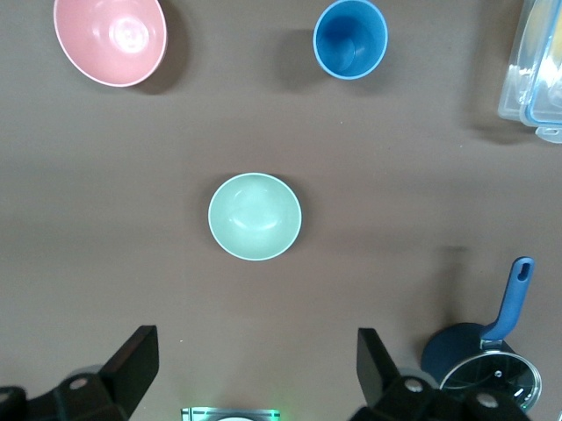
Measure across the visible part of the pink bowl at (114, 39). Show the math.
Physical size: about 13.1 cm
Edges: (60, 43), (166, 43)
Apparent size = 166 - 60 = 106 px
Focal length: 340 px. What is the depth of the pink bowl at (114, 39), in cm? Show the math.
Distance from the camera = focal length * physical size / apparent size = 340 * 13.1 / 106 = 42.0 cm
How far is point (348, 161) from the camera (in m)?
0.525
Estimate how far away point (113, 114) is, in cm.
49.7
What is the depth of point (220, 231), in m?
0.519
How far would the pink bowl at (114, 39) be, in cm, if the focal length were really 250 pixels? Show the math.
Distance from the camera = focal length * physical size / apparent size = 250 * 13.1 / 106 = 30.9 cm
